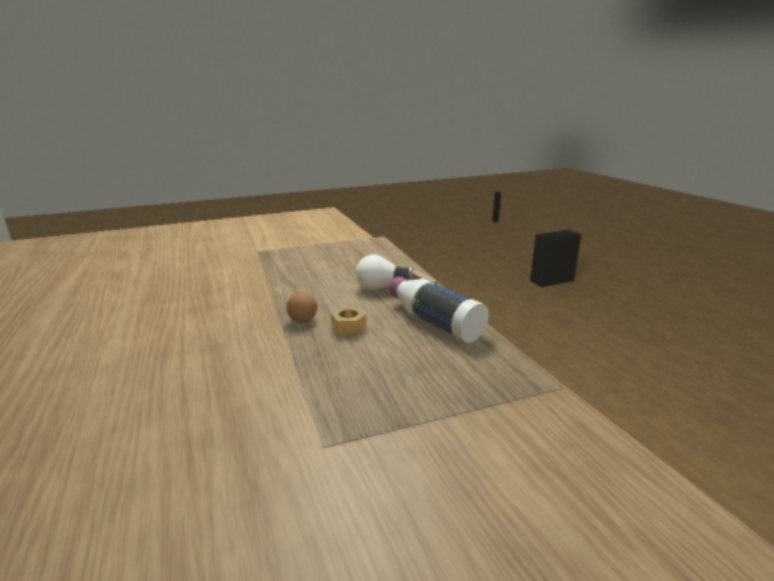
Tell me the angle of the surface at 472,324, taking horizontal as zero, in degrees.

roughly 90°

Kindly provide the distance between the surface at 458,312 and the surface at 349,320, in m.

roughly 0.132 m

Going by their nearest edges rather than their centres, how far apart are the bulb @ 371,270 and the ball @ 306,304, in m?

roughly 0.092 m

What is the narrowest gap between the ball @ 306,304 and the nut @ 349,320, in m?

roughly 0.024 m

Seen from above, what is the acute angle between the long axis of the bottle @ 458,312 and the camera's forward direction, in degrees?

roughly 39°

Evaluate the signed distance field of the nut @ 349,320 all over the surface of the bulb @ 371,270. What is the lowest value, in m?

roughly 0.080 m

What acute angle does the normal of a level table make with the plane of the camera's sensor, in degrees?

roughly 24°

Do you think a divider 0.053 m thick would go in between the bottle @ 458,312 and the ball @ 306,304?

yes

